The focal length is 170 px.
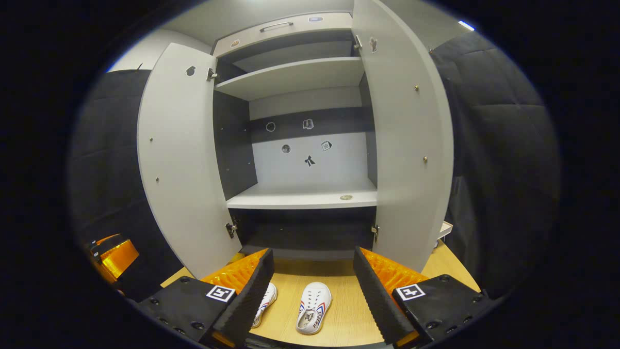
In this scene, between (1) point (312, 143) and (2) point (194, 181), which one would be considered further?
(1) point (312, 143)

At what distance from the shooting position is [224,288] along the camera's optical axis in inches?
2.47

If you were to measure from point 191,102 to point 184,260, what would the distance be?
437 mm

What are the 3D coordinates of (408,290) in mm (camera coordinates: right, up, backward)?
(54, -71, -56)

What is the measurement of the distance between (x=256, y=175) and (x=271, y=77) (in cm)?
48.2

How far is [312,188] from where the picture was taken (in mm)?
577

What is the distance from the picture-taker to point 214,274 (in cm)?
8.1

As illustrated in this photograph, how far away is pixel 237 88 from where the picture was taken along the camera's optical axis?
45.9 cm

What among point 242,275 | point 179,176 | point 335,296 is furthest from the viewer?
point 335,296

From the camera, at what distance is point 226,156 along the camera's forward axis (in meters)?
0.506

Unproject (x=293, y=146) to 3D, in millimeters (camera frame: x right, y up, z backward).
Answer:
(-70, 132, -681)

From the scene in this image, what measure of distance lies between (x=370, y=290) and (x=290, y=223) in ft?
1.940

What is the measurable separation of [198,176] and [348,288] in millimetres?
556

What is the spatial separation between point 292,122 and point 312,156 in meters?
0.186

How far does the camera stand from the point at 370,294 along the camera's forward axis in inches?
3.06

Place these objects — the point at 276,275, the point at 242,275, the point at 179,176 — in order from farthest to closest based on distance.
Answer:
the point at 276,275, the point at 179,176, the point at 242,275

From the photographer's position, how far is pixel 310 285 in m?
0.373

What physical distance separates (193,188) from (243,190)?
27.7 centimetres

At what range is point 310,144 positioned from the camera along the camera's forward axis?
66.9 centimetres

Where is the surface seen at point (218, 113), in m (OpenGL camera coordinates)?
(-0.299, 0.228, -0.447)

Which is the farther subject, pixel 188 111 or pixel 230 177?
pixel 230 177

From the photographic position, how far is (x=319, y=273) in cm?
45.6

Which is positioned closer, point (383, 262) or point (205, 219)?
point (383, 262)
